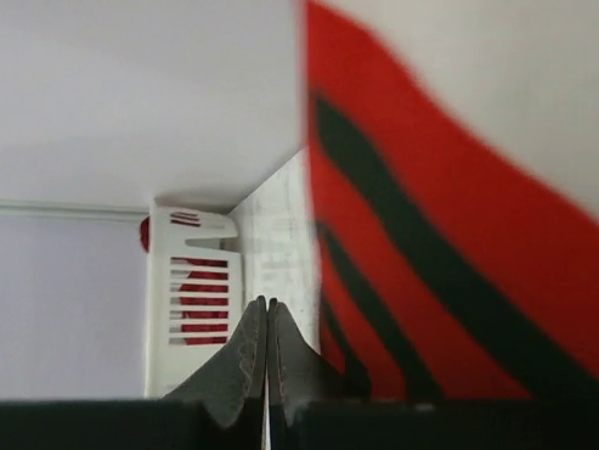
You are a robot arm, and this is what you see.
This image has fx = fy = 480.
Operator: how much further is point column 80, row 274 than point column 259, row 110 from the cam
Reply in plain English.
Robot: It's 56.2 centimeters farther away.
Operator: Could you estimate how far point column 112, row 224 is from the camera? Reply in plain English.
Robot: Somewhere near 103.8 centimeters.
Operator: Of point column 72, row 140 and point column 7, row 65, which lies nearer to the camera? Reply in plain English.
Robot: Point column 7, row 65 is nearer the lens.
Operator: Give me the range from the camera to point column 114, row 221. Reply in plain English.
Robot: Close to 104.1 centimeters.
Operator: Are the camera and point column 282, row 127 separated by more than 35 centimeters?
Robot: yes
Operator: how far is it point column 112, row 224 to point column 282, row 127
Reply in plain English.
Robot: My estimate is 68.8 centimeters.
